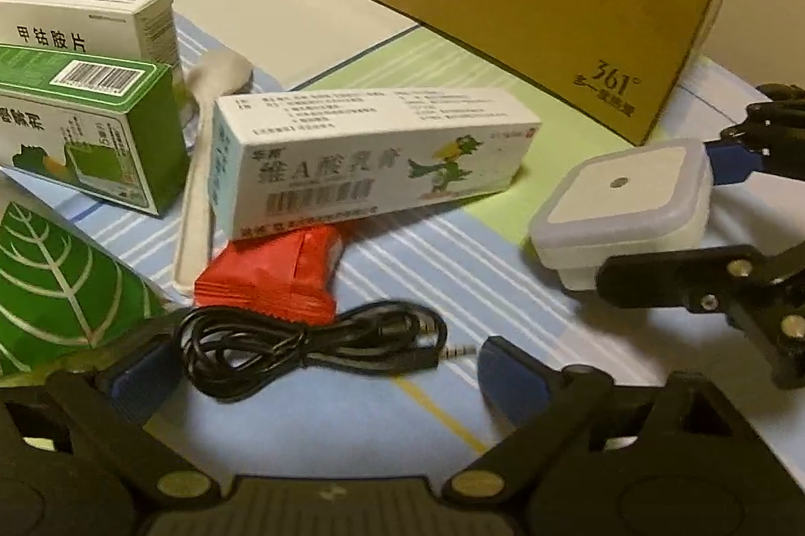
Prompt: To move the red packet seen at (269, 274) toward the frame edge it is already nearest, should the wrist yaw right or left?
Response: Right

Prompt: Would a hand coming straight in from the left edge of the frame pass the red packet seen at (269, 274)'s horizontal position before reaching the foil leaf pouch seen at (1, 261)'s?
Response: No

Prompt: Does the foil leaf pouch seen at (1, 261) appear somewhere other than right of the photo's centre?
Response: Yes

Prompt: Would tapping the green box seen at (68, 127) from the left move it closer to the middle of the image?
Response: Yes

